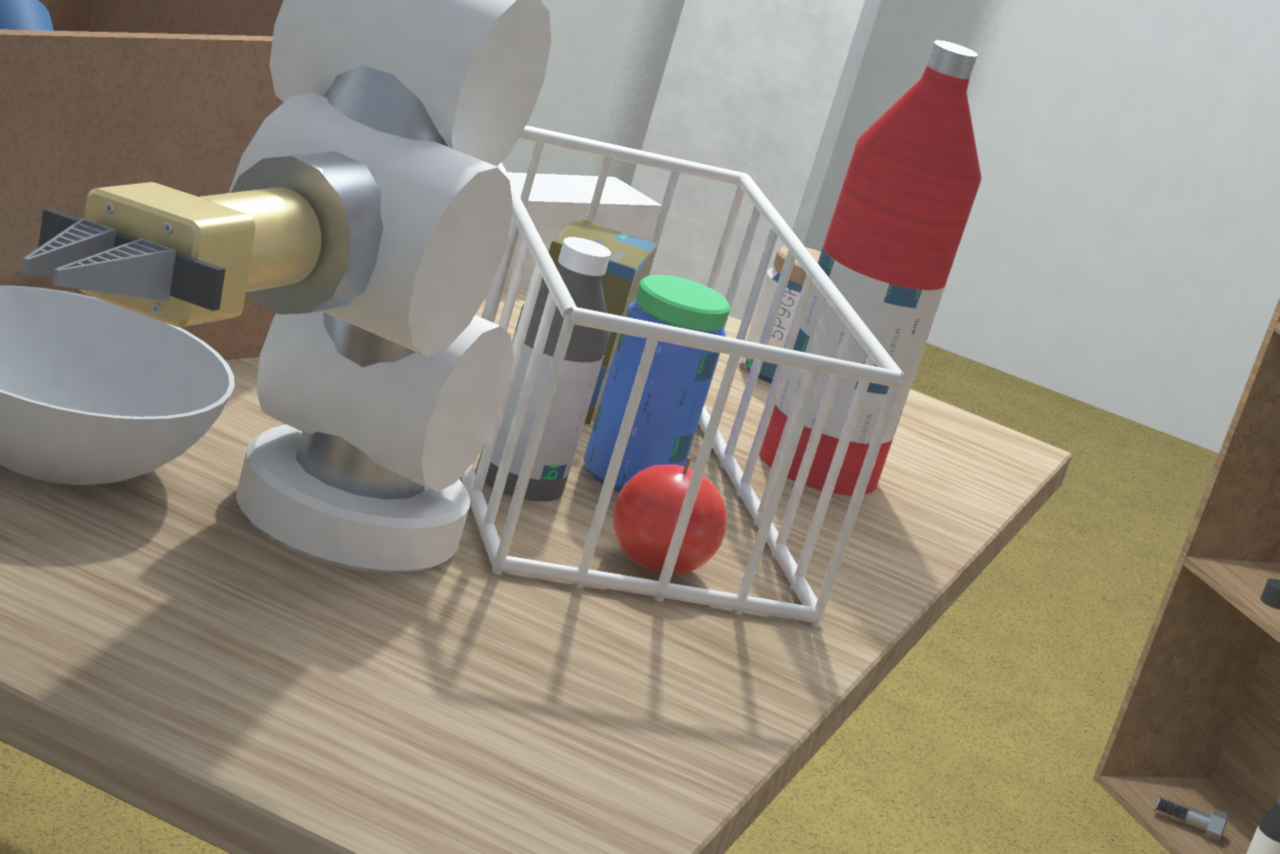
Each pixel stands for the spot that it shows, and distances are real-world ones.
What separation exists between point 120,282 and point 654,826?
0.385 m

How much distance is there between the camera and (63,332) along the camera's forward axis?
1568 mm

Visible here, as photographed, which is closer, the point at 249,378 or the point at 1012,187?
the point at 249,378

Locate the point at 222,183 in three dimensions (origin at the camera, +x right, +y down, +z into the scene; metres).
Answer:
(-0.262, -0.153, 1.649)

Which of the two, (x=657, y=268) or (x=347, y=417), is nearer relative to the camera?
(x=347, y=417)

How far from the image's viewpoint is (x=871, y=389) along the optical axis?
1.784 meters

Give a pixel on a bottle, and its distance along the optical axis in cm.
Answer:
(888, 258), 175.1 cm

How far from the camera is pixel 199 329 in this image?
169.0cm

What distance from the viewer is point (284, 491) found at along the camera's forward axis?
1472 millimetres

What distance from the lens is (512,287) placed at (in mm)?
1609

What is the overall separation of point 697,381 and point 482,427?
20.4 centimetres

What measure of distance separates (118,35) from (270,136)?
278 mm

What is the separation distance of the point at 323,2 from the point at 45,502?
12.91 inches

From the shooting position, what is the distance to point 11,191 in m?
1.525

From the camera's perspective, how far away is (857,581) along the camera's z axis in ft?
5.494

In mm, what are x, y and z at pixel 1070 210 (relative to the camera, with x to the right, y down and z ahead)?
(703, -354, 4288)

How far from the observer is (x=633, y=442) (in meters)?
1.683

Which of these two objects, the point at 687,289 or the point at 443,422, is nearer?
the point at 443,422
